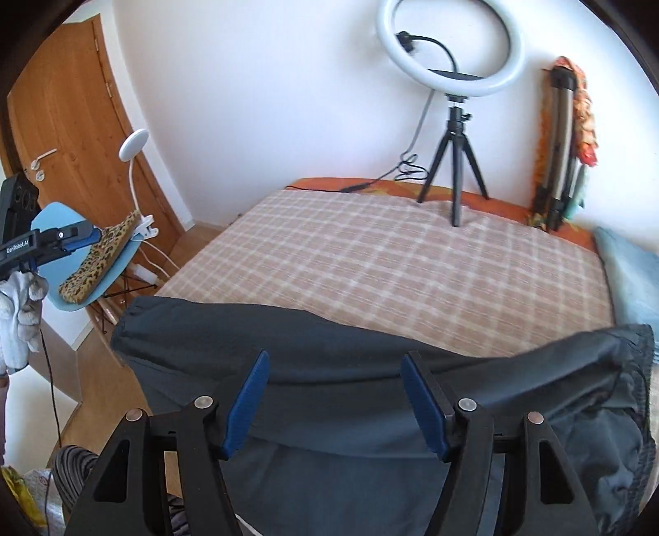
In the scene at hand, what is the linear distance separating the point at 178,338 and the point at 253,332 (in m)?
0.148

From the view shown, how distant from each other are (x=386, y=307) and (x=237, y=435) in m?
0.259

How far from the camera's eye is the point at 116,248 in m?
0.542

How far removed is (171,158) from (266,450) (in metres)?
1.592

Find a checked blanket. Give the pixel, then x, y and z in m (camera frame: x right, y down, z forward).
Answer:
(412, 271), at (0.110, -0.017, 0.337)

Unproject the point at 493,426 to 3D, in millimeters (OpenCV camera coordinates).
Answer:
(49, 43, 56)

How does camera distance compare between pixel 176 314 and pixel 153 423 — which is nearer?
pixel 153 423

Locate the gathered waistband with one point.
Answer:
(634, 371)

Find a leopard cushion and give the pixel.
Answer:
(103, 255)

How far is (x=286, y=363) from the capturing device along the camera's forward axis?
26.5 centimetres

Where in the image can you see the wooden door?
(61, 123)

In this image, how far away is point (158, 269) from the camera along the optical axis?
4.173 feet

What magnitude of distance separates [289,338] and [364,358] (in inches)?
3.57

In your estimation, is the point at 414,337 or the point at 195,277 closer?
the point at 414,337

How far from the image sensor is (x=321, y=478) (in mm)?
177

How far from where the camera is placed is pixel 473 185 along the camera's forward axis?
1.449ft

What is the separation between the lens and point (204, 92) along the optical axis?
0.641m

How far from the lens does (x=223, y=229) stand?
1373 mm

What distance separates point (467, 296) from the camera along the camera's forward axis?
11.31 inches

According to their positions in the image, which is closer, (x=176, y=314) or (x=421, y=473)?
(x=421, y=473)

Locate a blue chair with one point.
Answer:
[60, 214]

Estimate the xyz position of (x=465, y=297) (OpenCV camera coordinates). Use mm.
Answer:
(167, 17, 287)
